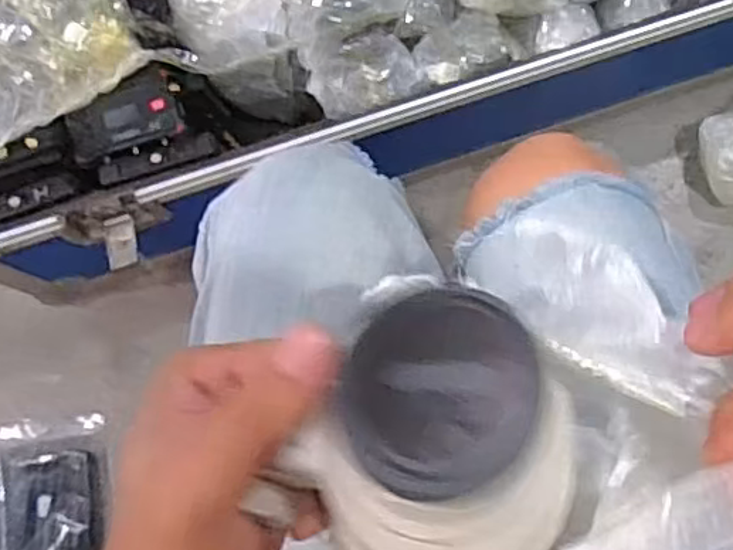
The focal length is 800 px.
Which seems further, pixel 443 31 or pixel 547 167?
pixel 443 31

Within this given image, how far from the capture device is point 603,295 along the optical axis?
0.819 ft

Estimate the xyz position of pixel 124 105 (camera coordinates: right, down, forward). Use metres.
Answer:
(-0.225, -0.163, 0.779)

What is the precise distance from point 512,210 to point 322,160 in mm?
112

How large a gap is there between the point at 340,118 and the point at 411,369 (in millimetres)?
623

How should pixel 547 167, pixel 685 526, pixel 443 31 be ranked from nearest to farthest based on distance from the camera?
pixel 685 526 → pixel 547 167 → pixel 443 31

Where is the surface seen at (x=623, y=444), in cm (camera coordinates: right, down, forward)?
(9.0, 5.8, 27.4)

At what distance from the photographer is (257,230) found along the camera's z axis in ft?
1.404

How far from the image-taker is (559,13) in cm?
85.4

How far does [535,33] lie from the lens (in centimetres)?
86.0

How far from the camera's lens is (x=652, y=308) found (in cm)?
25.2

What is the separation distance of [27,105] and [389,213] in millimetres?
488

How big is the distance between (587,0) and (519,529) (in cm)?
78.9

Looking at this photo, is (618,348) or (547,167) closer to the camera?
(618,348)

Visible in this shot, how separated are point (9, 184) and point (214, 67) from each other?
8.73 inches

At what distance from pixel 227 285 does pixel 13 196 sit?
47.0 cm

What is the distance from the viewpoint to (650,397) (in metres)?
0.249

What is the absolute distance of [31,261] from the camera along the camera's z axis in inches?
37.30

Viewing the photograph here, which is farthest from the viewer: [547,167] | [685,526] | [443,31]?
[443,31]

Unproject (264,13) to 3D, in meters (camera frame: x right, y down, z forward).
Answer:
(-0.098, -0.260, 0.784)

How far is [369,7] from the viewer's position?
0.771 meters

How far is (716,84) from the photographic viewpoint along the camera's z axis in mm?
939
